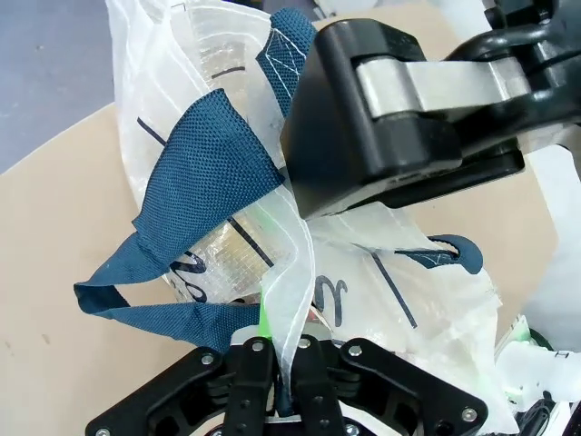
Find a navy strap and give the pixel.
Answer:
(201,186)

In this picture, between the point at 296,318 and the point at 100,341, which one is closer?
the point at 296,318

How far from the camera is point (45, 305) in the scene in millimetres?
276

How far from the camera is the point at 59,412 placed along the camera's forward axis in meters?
0.259

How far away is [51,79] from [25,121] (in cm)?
22.2

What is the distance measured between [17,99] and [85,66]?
0.364m

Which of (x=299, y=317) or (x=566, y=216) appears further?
(x=566, y=216)

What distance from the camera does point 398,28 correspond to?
47.3 centimetres

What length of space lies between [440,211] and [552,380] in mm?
488

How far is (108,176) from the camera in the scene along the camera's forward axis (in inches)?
12.47

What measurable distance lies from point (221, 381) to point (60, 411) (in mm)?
328

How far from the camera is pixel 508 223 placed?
0.486m

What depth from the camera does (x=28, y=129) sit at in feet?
3.453

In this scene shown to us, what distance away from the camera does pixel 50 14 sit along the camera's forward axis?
110.4cm

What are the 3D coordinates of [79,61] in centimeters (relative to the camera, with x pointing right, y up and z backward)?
(-95.7, 73.2, -115.1)

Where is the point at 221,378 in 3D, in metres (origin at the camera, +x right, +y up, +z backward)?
(-0.022, -0.051, -0.097)

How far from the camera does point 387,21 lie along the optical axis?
0.467 m

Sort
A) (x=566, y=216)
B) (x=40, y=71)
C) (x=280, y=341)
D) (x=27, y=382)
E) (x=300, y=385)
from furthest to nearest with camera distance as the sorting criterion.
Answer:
(x=40, y=71) > (x=566, y=216) > (x=27, y=382) > (x=280, y=341) > (x=300, y=385)
